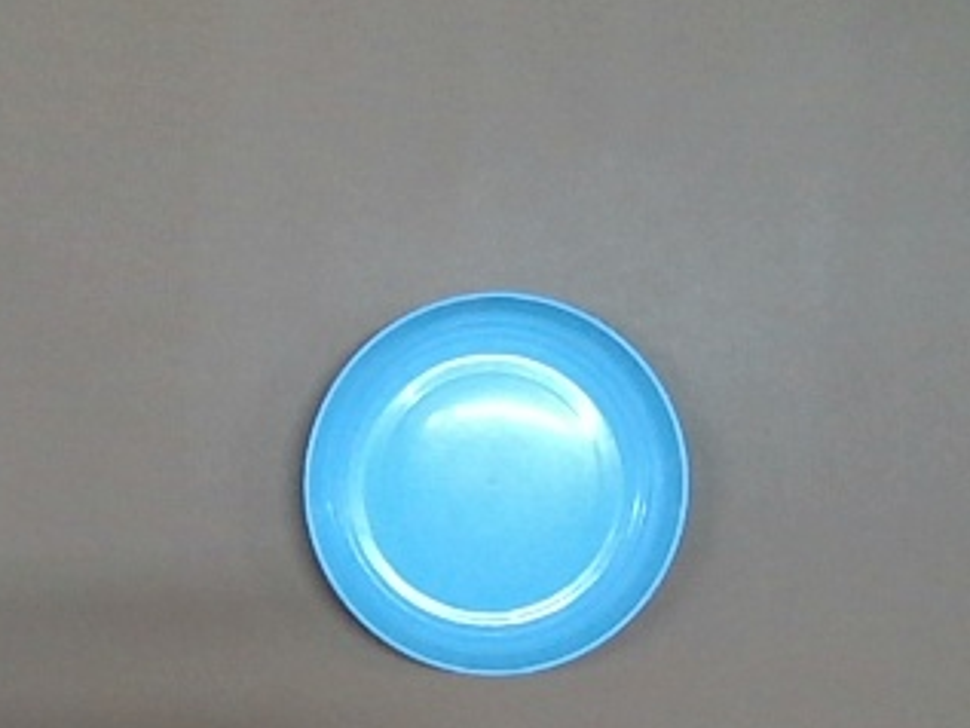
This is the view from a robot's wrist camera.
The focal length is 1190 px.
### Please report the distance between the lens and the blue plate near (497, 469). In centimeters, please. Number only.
63.0

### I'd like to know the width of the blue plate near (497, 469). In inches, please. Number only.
7.8

